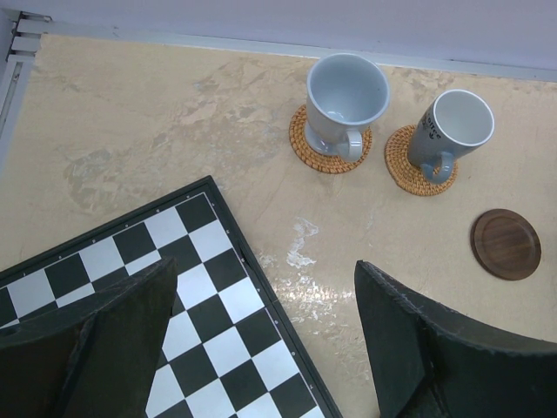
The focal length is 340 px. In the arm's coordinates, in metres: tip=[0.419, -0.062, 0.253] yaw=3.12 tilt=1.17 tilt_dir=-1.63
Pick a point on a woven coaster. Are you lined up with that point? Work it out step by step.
Woven coaster: at (333, 165)
Going straight down, the gripper lands at: (257, 303)
Gap right in the image ≈ 0.091 m
Gap up in the image ≈ 0.168 m
Image right, in the arm's axes = (cos(yaw), sin(yaw)) = (cos(3.12), sin(3.12)) = (-1.000, 0.022)
Image up, in the arm's axes = (-sin(yaw), cos(yaw)) = (-0.022, -1.000)
Move = gap right × image right + gap up × image up = 0.091 × (-1.000, 0.022) + 0.168 × (-0.022, -1.000) = (-0.095, -0.166) m
New position = tip + move = (0.419, -0.062) + (-0.095, -0.166) = (0.324, -0.228) m
Length of the move = √((-0.095)² + (-0.166)²) = 0.191 m
Lined up (within 0.02 m)? 0.191 ≥ 0.02, so no
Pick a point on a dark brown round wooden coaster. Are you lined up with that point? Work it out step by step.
Dark brown round wooden coaster: at (506, 241)
Going straight down, the gripper lands at: (257, 303)
Gap right in the image ≈ 0.305 m
Gap up in the image ≈ 0.074 m
Image right, in the arm's axes = (cos(yaw), sin(yaw)) = (cos(3.12), sin(3.12)) = (-1.000, 0.022)
Image up, in the arm's axes = (-sin(yaw), cos(yaw)) = (-0.022, -1.000)
Move = gap right × image right + gap up × image up = 0.305 × (-1.000, 0.022) + 0.074 × (-0.022, -1.000) = (-0.307, -0.067) m
New position = tip + move = (0.419, -0.062) + (-0.307, -0.067) = (0.112, -0.129) m
Length of the move = √((-0.307)² + (-0.067)²) = 0.314 m
Lined up (within 0.02 m)? 0.314 ≥ 0.02, so no
